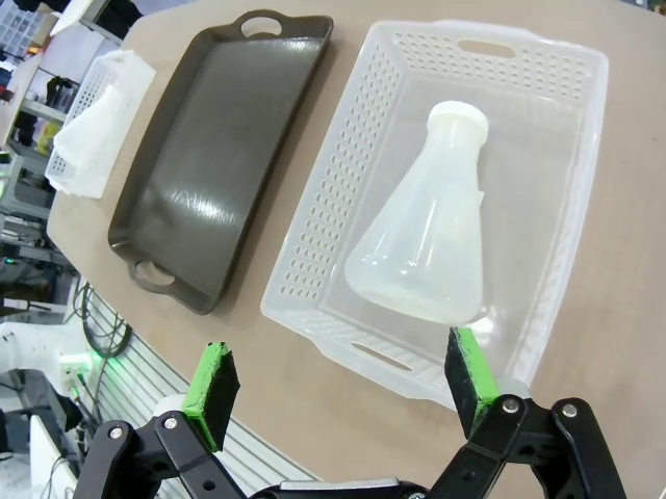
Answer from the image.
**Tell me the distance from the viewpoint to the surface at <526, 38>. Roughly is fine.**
Its depth is about 0.24m.

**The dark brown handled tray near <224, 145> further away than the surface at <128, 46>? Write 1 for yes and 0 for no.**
0

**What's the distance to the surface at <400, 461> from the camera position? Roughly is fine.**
It's 0.30m away.

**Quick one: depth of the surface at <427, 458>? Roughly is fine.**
It's 0.29m away.

